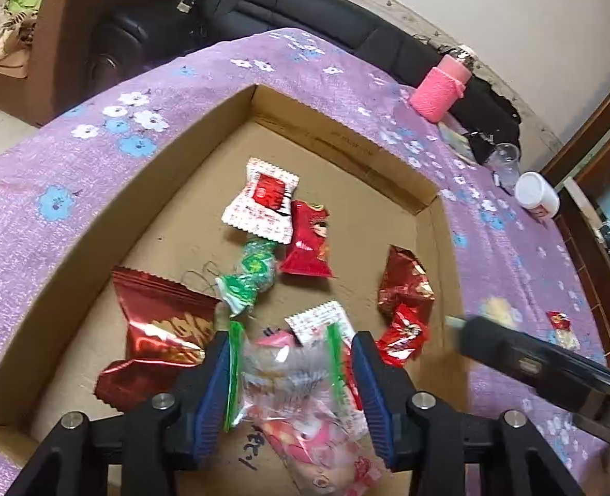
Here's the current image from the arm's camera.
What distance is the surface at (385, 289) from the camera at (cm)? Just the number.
20.5
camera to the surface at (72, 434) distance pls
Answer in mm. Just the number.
54
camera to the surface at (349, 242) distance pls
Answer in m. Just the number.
0.236
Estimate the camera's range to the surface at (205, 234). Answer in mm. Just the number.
180
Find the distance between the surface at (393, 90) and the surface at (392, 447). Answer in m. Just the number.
0.676
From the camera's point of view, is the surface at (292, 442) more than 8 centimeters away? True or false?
True.
